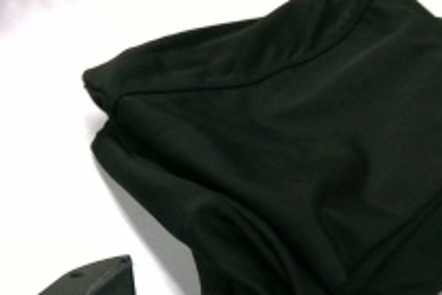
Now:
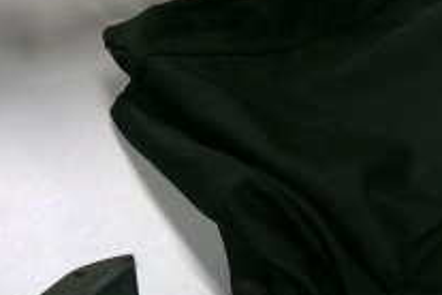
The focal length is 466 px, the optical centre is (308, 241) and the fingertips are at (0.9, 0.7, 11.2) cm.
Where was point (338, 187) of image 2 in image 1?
[292, 206]
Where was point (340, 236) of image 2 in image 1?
[294, 252]
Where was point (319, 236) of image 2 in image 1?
[276, 252]
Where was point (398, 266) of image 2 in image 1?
[346, 276]
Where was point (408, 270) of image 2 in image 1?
[359, 279]
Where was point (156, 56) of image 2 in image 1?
[130, 95]
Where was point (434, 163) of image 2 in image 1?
[385, 180]
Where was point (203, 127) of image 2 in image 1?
[175, 158]
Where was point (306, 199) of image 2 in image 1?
[265, 220]
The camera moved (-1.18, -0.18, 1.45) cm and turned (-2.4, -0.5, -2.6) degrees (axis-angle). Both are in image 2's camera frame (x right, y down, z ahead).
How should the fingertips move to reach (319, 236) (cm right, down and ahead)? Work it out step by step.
Same point in image 1: (276, 252)
Lens distortion: small
With the camera's turn undone = (276, 252) rotated by (2.4, 0.5, 2.6) degrees = (280, 231)
Disparity in x = 280 - 319 = -39 px
Pixels from centre = 280 - 308 = -28 px
Depth = (focal length × move right - pixels from centre × move ahead) / disparity = (466 × (-1.18) - (-28) × 1.45) / (-39) = (-549.88 - (-40.6)) / (-39) = -509.28 / (-39) = 13.1 cm
Right of the camera = (x - centre x) × depth / focal length = (319 - 308) × 13.1 / 466 = 0.3 cm
Down from the camera = (y - centre y) × depth / focal length = (236 - 241) × 13.1 / 466 = -0.1 cm
Offset = (right, down, depth) - fingertips = (0.3, -0.1, 13.1) - (0.9, 0.7, 11.2) = (-0.6, -0.8, 1.9) cm
Between the fingers? no
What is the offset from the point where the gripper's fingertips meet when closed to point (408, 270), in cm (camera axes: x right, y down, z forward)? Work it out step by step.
Same point in image 1: (359, 279)
Lens distortion: small
With the camera's turn undone = (359, 279) rotated by (2.4, 0.5, 2.6) degrees = (362, 262)
Disparity in x = 362 - 408 = -46 px
Pixels from centre = 362 - 308 = 54 px
Depth = (focal length × move right - pixels from centre × move ahead) / disparity = (466 × (-1.18) - 54 × 1.45) / (-46) = (-549.88 - 78.3) / (-46) = -628.18 / (-46) = 13.7 cm
Right of the camera = (x - centre x) × depth / focal length = (408 - 308) × 13.7 / 466 = 2.9 cm
Down from the camera = (y - centre y) × depth / focal length = (270 - 241) × 13.7 / 466 = 0.9 cm
Offset = (right, down, depth) - fingertips = (2.9, 0.9, 13.7) - (0.9, 0.7, 11.2) = (2.0, 0.2, 2.5) cm
Between the fingers? no
